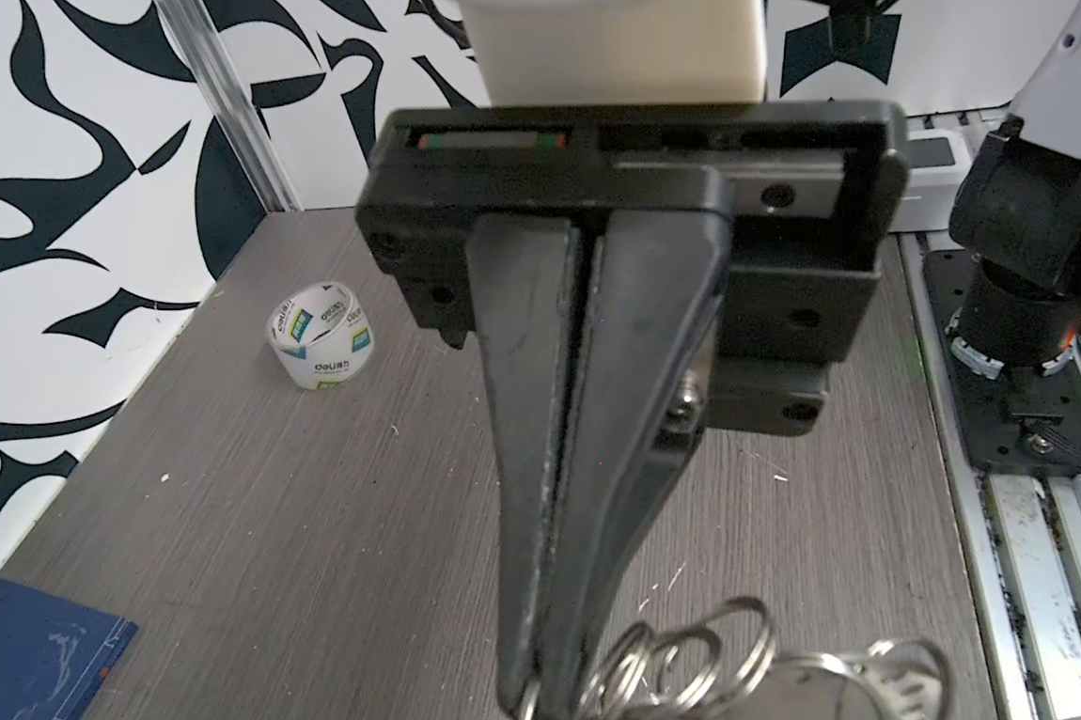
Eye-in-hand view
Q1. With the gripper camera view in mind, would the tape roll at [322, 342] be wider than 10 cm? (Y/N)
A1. N

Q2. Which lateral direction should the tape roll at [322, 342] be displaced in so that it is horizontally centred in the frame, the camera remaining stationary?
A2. right

